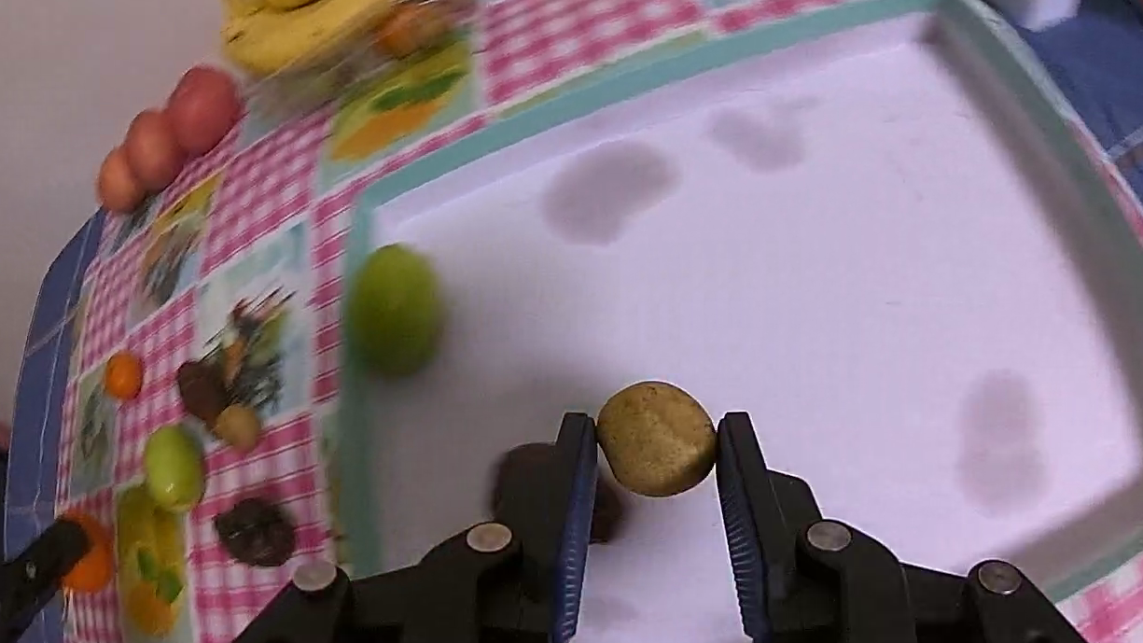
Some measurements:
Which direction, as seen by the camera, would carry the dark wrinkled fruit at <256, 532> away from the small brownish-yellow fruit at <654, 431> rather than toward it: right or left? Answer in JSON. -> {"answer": "left"}
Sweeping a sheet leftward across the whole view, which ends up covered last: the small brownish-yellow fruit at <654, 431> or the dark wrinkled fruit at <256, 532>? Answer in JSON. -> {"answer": "the dark wrinkled fruit"}
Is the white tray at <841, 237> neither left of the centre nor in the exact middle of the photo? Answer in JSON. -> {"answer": "yes"}
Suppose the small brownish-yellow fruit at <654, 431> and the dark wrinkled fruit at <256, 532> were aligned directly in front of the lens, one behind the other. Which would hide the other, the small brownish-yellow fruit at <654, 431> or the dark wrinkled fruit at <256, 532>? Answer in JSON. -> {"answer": "the small brownish-yellow fruit"}
